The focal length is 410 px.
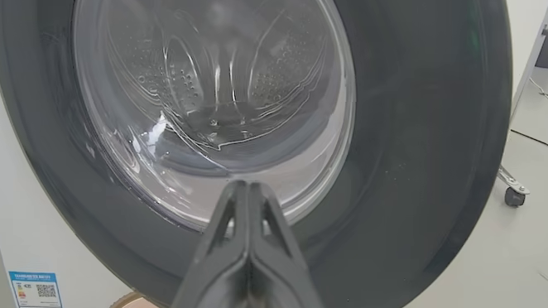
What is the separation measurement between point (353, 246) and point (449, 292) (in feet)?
2.34

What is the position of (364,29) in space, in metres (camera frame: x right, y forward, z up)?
(0.054, 0.245, 0.075)

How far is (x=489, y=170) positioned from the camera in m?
0.23

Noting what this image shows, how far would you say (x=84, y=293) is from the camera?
0.56m

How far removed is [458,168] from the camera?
0.23m

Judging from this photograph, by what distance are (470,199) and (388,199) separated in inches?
1.85

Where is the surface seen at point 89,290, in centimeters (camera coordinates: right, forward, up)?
(-26.0, 56.1, -19.3)

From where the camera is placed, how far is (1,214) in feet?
1.62

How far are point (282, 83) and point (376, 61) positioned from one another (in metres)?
0.23

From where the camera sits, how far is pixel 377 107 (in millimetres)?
253

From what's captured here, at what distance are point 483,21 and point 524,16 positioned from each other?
991mm

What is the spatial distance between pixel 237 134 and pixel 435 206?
0.947 feet

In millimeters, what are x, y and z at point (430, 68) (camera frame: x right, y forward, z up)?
(84, 221, 46)

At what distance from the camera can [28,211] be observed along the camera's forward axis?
1.619 feet

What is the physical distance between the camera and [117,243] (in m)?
0.38

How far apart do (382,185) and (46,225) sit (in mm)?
444

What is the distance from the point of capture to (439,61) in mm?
217

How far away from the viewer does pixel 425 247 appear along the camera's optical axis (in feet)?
0.83
